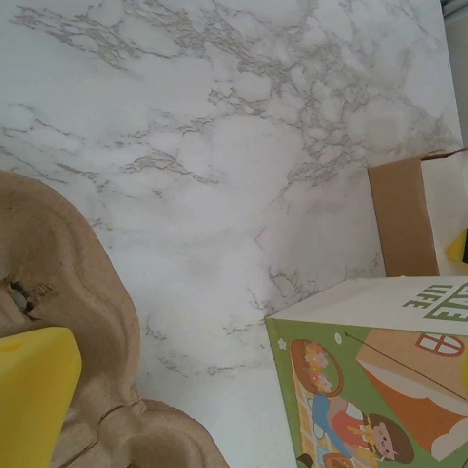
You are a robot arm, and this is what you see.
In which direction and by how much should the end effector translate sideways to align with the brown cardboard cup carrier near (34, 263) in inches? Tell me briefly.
Roughly 3.7 in to the left for the brown cardboard cup carrier near (34, 263).

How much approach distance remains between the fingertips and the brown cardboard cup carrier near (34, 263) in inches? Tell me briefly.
2.1 in forward.

